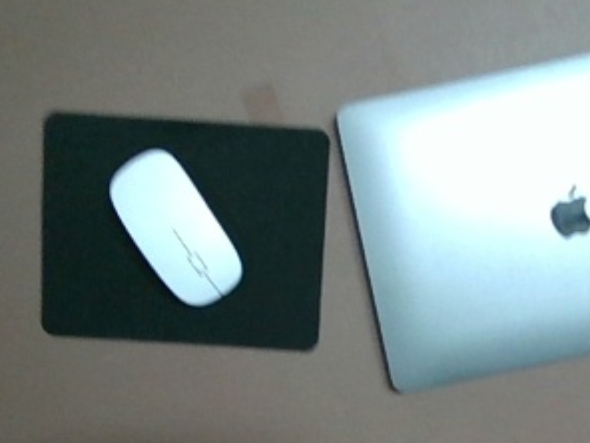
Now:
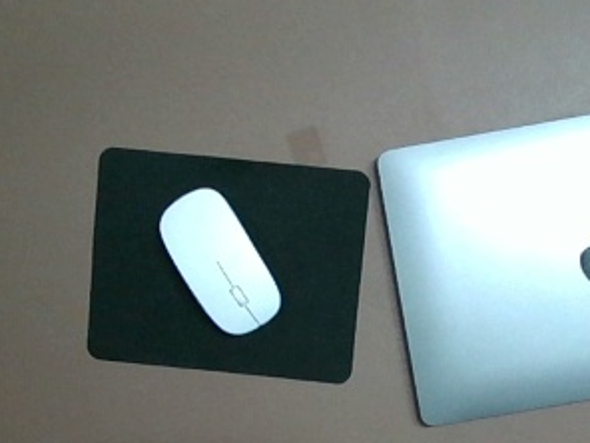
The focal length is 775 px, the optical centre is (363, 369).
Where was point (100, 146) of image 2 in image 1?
[43, 111]
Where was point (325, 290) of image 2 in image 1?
[288, 255]
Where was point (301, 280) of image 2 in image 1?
[262, 245]
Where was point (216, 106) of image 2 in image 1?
[164, 65]
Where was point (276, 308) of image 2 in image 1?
[237, 276]
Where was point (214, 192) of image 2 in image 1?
[166, 156]
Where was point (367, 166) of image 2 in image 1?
[326, 123]
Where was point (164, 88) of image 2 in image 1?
[108, 47]
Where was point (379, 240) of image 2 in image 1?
[342, 201]
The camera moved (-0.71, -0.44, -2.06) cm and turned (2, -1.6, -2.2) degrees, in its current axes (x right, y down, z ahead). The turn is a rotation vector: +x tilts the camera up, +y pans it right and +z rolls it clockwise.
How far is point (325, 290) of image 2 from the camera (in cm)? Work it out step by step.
In image 1: (288, 255)
Lens distortion: small
Corrected for the turn = (288, 255) rotated by (-2, 1.6, 2.2) degrees = (314, 280)
Disparity in x = 314 - 325 = -11 px
Pixels from centre = 314 - 363 = -49 px
Depth = (focal length * move right - pixels from centre * move ahead) / disparity = (775 * (-0.71) - (-49) * (-2.06)) / (-11) = (-550.25 - 100.94) / (-11) = -651.19 / (-11) = 59.2 cm
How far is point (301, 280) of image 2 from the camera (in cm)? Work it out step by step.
In image 1: (262, 245)
Lens distortion: small
Corrected for the turn = (262, 245) rotated by (-2, 1.6, 2.2) degrees = (289, 270)
Disparity in x = 289 - 301 = -12 px
Pixels from centre = 289 - 363 = -74 px
Depth = (focal length * move right - pixels from centre * move ahead) / disparity = (775 * (-0.71) - (-74) * (-2.06)) / (-12) = (-550.25 - 152.44) / (-12) = -702.69 / (-12) = 58.6 cm
